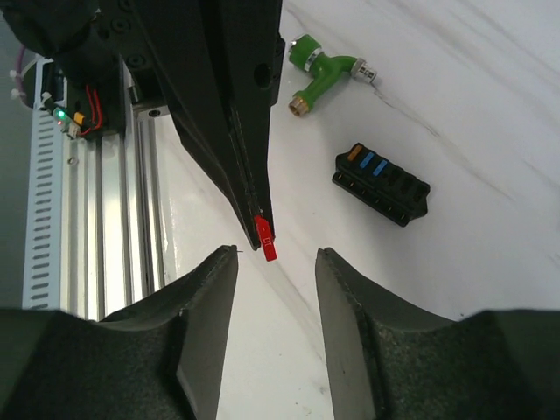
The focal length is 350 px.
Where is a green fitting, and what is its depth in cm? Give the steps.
Position in the image: (308, 57)
Edge pixels: (305, 35), (330, 86)
Span in pixels = √((330 − 305)² + (86 − 35)²) = 57 px
True span ≈ 6.7 cm
Depth = focal length × true span ÷ span in pixels = 350 × 6.7 ÷ 57 = 41.1 cm
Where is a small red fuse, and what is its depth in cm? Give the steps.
Position in the image: (263, 227)
Edge pixels: (259, 216), (273, 260)
Span in pixels = √((273 − 259)² + (260 − 216)²) = 46 px
True span ≈ 2.2 cm
Depth = focal length × true span ÷ span in pixels = 350 × 2.2 ÷ 46 = 16.7 cm
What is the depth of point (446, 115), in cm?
40.4
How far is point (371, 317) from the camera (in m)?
0.07
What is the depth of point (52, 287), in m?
0.36
